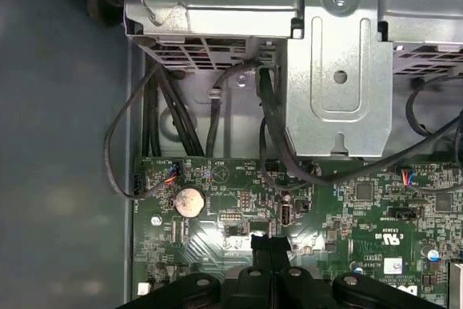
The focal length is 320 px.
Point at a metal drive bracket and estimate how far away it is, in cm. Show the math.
Pixel: (337, 77)
Opposite edges: (287, 58), (392, 59)
Size in the image = sqrt((392 - 287)**2 + (59 - 58)**2) = 105 px
Real size ~ 4.8 cm
Distance = focal length * real size / size in the image = 320 * 4.8 / 105 = 14.6 cm
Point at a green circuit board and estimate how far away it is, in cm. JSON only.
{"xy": [366, 225], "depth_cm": 22.7}
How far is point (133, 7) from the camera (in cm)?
14.2
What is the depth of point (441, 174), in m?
0.229
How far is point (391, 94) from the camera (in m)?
0.143
